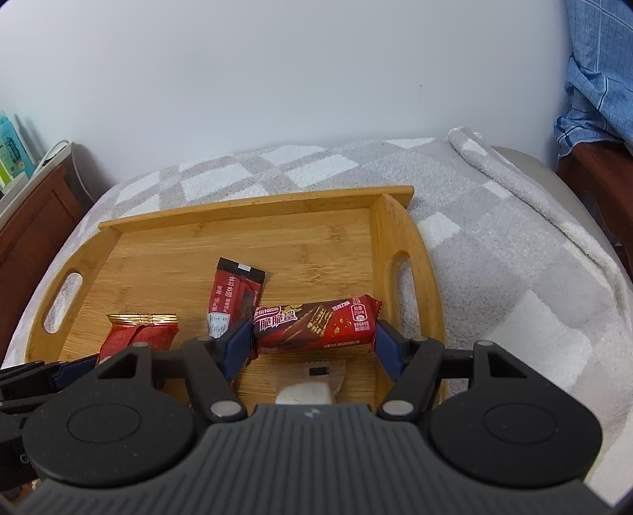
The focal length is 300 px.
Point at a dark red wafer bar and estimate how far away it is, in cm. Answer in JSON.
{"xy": [341, 322], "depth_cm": 14.1}
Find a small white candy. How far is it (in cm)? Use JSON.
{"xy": [315, 392], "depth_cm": 14.2}
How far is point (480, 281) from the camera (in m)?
0.203
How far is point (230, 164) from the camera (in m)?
0.433
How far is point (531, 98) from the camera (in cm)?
33.6
